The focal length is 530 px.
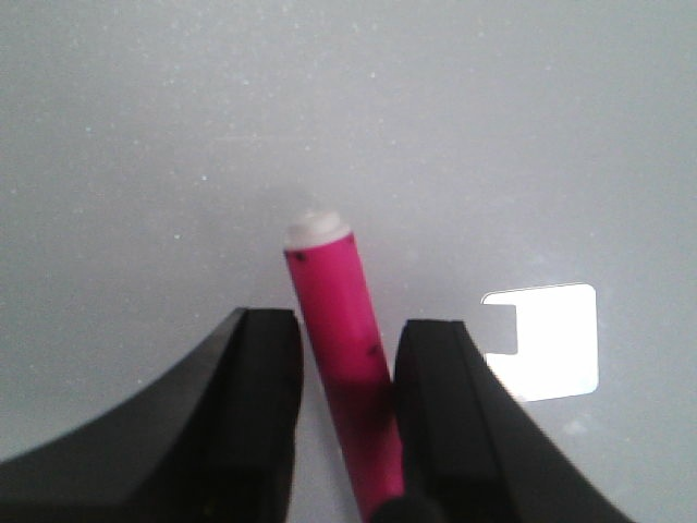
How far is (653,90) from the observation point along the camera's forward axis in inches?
5.49

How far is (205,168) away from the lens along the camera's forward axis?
0.137m

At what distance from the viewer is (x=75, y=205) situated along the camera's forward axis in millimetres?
136

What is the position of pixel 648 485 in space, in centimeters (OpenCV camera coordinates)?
(8.7, 7.2, 15.6)

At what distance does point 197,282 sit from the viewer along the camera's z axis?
0.141 meters

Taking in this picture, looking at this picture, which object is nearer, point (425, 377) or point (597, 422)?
point (425, 377)

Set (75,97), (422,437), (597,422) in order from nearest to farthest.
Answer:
(422,437)
(75,97)
(597,422)

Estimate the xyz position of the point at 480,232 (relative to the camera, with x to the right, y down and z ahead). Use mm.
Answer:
(35, -1, 143)

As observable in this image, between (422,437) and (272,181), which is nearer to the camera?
(422,437)

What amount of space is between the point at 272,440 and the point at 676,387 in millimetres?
127

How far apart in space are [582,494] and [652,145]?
0.105 m

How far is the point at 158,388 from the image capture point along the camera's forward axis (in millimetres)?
84

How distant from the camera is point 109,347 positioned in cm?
14.2

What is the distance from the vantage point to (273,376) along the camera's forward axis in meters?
0.094

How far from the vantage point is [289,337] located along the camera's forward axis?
106mm

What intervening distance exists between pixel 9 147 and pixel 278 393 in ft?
0.319

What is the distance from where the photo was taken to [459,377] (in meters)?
0.094

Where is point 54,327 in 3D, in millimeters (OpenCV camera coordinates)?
(-77, 24, 141)

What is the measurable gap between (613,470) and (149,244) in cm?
14.5

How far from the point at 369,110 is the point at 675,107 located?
0.080m

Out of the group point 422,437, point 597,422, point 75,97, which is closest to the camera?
point 422,437

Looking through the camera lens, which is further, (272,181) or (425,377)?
(272,181)

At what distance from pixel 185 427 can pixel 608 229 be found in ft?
0.392
